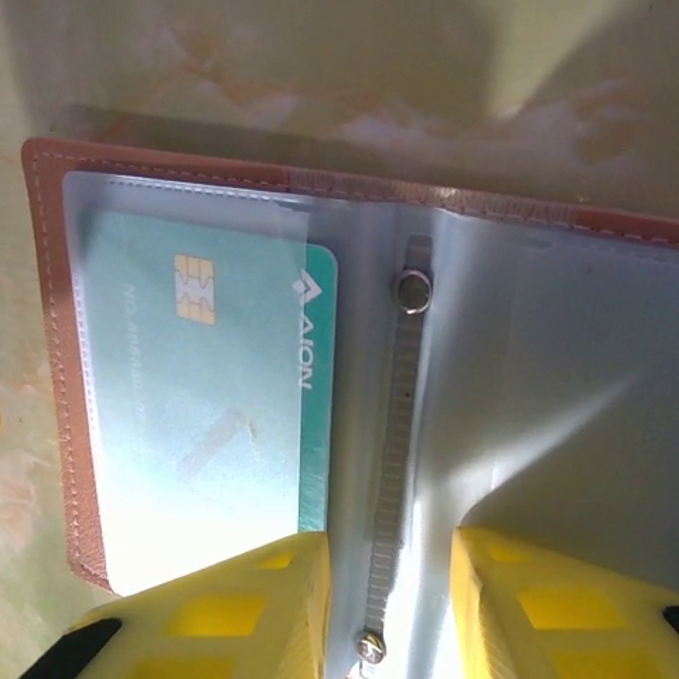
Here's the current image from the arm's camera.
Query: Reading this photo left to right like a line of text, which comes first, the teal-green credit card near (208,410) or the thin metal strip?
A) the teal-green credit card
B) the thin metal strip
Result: A)
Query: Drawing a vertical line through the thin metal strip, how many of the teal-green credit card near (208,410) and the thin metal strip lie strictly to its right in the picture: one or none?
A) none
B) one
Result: A)
